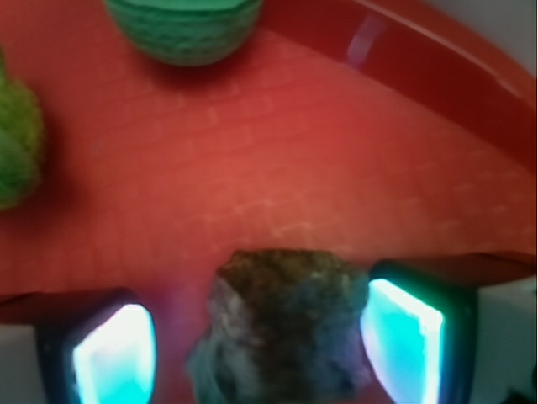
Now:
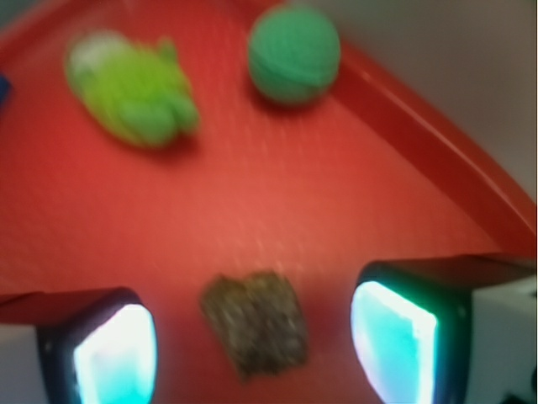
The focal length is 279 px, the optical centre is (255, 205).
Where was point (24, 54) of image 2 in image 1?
out of view
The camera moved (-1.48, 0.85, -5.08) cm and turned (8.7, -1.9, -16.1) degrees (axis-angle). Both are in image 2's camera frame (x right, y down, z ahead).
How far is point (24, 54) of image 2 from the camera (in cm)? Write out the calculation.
In image 1: out of view, so can't triangulate
Depth ≈ 14.8 cm
